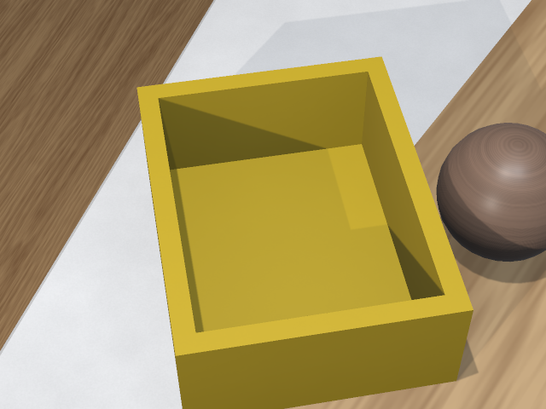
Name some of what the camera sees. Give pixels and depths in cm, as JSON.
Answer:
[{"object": "tray", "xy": [299, 239], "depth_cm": 44.7}]

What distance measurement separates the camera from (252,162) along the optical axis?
475 mm

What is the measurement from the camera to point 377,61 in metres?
0.452

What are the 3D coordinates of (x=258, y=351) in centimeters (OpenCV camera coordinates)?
(-0.5, 4.9, 36.7)

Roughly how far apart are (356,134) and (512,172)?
0.090 metres

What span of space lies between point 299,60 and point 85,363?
0.188 m

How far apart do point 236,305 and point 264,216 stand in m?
0.046

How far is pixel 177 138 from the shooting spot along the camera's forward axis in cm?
45.8

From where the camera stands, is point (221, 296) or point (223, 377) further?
point (221, 296)

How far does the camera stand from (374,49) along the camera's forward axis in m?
0.527

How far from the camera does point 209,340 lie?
1.195ft

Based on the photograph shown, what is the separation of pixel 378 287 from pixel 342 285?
1.4 centimetres

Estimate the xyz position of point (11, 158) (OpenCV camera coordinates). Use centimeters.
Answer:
(-39.0, -6.9, 162.8)

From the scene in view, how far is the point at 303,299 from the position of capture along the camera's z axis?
42.8cm

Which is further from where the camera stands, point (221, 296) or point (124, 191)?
point (124, 191)

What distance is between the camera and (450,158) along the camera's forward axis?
0.425 meters

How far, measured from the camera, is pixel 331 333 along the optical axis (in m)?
0.367
